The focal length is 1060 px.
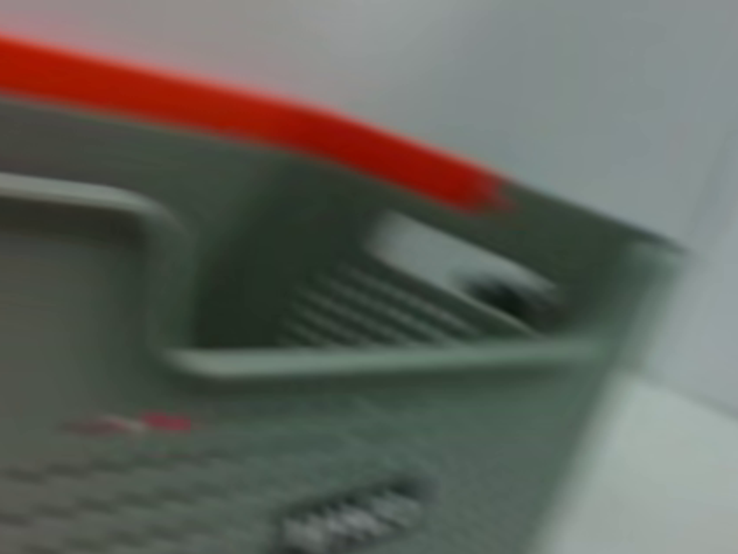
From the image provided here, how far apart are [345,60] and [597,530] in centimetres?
30.4

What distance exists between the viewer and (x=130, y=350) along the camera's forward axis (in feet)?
0.77

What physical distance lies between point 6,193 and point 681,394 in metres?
0.79

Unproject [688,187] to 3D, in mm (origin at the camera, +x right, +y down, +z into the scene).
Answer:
(295, -83, 978)

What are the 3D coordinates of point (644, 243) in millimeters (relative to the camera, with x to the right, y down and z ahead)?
(102, -12, 389)

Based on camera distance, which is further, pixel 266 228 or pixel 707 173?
pixel 707 173

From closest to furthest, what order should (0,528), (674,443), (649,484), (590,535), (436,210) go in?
1. (0,528)
2. (436,210)
3. (590,535)
4. (649,484)
5. (674,443)

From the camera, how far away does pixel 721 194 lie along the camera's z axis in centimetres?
95.8

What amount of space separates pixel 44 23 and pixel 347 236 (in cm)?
16.9

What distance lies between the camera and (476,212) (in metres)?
0.49

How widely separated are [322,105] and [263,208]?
0.09m

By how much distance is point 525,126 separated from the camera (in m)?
0.77

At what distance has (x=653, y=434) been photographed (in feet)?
2.56

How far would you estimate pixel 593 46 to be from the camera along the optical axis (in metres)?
0.78

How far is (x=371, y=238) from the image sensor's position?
21.06 inches

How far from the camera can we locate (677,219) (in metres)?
0.98

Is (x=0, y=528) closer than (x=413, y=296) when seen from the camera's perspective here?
Yes

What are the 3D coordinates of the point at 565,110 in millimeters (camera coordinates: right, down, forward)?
(147, -124, 795)

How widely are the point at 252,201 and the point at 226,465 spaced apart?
30.1 centimetres

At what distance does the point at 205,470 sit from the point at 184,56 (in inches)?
12.46

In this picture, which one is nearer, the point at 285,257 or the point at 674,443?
the point at 285,257

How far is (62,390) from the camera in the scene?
230mm

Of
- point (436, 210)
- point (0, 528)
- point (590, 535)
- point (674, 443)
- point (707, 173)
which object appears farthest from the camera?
point (707, 173)
